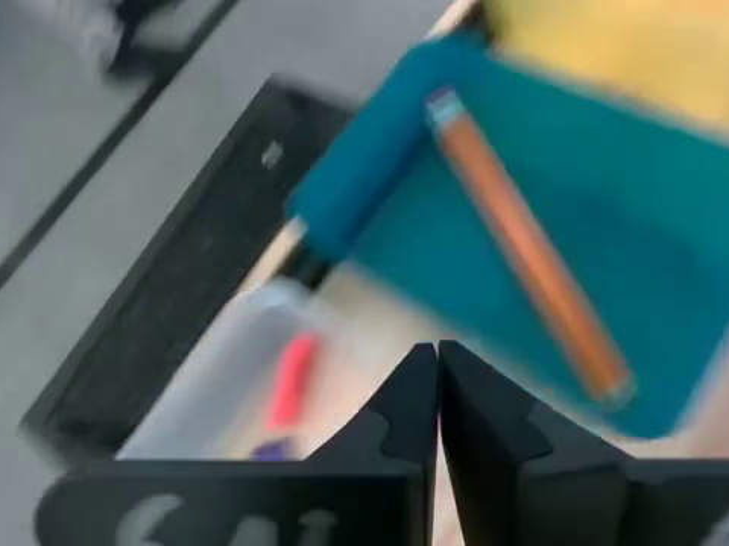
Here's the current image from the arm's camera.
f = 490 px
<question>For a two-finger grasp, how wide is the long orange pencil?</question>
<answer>Approximately 2 centimeters</answer>
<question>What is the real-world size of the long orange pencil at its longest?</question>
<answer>Approximately 18 centimeters</answer>
